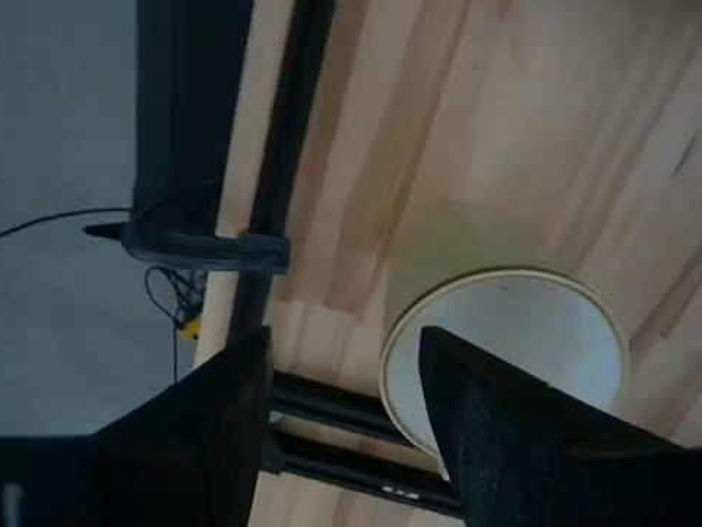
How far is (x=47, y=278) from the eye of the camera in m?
1.28

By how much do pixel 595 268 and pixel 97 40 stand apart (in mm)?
1166

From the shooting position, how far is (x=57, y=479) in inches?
1.28

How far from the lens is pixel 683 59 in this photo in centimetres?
24.7

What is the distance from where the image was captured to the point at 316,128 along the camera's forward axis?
10.60 inches

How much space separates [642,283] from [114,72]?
115.8 cm

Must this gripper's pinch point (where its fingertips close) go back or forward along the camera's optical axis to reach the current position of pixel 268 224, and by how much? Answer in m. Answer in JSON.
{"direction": "forward", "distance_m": 0.167}

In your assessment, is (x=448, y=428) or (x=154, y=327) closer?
(x=448, y=428)

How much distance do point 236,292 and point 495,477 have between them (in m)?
0.24

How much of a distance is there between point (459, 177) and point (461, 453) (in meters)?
0.21

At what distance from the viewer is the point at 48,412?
1479mm

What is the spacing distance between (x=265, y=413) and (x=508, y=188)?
0.738 feet

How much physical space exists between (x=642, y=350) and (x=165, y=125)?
0.52 m

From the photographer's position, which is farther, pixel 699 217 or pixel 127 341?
pixel 127 341

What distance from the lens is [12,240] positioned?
124.1 cm

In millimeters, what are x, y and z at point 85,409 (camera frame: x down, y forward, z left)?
(474, 1463, 865)

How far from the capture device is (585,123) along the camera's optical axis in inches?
10.33

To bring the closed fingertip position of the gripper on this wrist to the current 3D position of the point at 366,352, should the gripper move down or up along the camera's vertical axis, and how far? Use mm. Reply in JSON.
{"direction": "down", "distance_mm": 41}

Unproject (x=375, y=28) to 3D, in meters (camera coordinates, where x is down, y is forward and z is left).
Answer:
(-0.122, 0.248, -0.012)

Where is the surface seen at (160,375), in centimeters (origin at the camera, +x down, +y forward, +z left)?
(34.0, 139.0, 58.1)

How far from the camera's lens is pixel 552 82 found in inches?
10.02

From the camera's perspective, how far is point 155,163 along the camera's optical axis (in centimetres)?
56.8

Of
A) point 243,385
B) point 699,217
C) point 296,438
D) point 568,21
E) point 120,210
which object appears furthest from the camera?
point 120,210

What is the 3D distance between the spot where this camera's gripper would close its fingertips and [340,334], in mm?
216

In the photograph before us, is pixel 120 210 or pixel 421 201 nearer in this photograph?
pixel 421 201

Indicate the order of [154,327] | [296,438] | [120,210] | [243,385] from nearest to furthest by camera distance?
[243,385] → [296,438] → [120,210] → [154,327]

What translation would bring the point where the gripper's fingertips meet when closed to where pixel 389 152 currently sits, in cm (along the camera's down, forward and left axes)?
(-8.3, 16.4, -2.1)
